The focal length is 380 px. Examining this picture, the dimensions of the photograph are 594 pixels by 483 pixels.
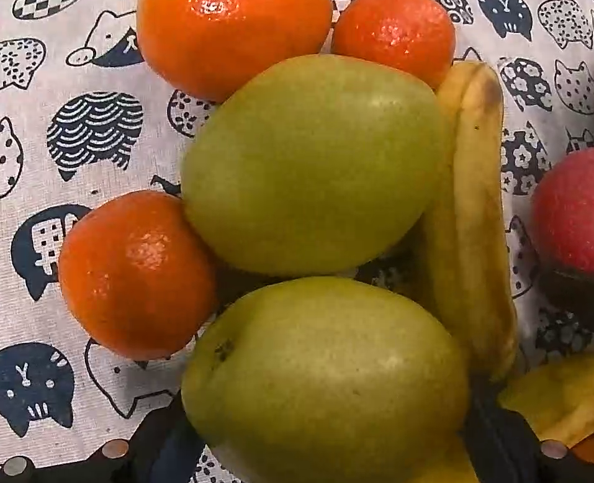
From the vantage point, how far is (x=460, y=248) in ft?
0.371

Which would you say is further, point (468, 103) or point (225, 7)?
point (468, 103)

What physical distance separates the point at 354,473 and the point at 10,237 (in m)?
0.138

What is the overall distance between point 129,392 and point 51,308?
41 mm

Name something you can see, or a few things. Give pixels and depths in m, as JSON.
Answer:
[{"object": "banana", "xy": [473, 225], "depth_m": 0.114}, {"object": "large orange", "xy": [232, 10], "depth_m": 0.093}]

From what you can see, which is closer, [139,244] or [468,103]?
[139,244]

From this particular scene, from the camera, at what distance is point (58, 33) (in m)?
0.127

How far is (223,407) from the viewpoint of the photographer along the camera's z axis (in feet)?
0.247

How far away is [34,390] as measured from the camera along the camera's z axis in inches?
4.19

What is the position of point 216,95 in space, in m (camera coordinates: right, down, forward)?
(-0.026, -0.047, 0.115)

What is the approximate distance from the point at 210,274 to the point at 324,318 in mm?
36

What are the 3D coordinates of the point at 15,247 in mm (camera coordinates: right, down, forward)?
(-105, 0, 113)

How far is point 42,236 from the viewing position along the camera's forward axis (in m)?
0.118

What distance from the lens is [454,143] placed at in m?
0.119

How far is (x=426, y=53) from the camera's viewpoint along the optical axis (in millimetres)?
118

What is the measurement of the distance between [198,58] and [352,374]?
0.095 meters

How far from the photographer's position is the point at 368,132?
0.283 ft

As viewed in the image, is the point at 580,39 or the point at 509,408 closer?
the point at 509,408
